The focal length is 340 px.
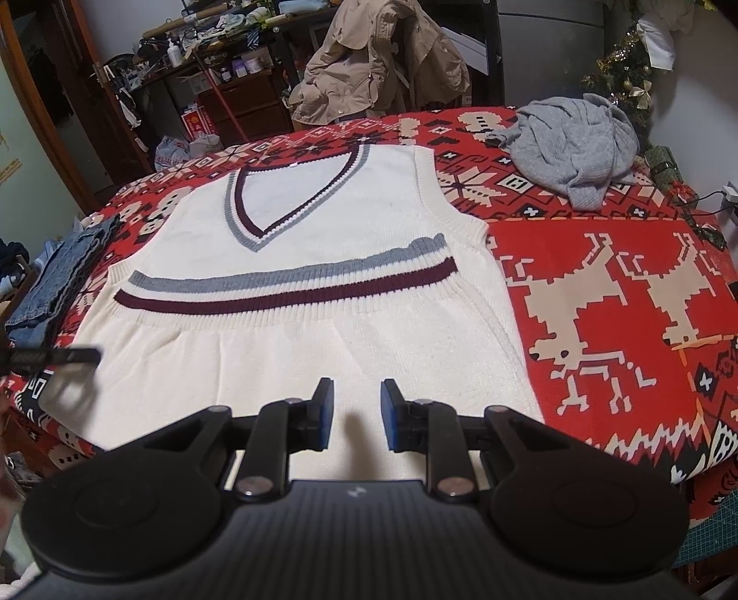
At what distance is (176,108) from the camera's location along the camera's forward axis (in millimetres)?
1956

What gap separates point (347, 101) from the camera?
2.928ft

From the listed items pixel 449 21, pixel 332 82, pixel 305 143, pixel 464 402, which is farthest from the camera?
pixel 449 21

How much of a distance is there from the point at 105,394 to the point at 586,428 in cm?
36.8

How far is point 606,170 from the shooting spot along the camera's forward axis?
262 millimetres

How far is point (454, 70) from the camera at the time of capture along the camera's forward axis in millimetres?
920

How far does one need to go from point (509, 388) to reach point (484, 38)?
1587mm

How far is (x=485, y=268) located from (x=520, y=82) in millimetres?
1437

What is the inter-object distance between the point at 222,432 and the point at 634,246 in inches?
12.97

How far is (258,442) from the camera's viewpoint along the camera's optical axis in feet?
0.232

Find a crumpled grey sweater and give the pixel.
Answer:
(576, 143)

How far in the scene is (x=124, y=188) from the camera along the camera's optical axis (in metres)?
0.629

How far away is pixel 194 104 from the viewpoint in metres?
1.744

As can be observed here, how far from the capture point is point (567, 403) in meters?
0.168

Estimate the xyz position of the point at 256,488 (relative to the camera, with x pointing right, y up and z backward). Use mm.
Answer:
(-18, -34, -55)

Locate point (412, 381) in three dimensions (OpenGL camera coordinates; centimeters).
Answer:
(3.3, -4.6, -19.5)

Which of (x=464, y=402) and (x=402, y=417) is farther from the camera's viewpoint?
(x=464, y=402)

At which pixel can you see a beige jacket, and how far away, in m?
(378, 69), 0.811 m

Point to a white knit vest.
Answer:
(295,323)

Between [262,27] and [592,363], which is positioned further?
[262,27]

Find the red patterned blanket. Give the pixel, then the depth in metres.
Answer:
(599, 286), 0.212 metres
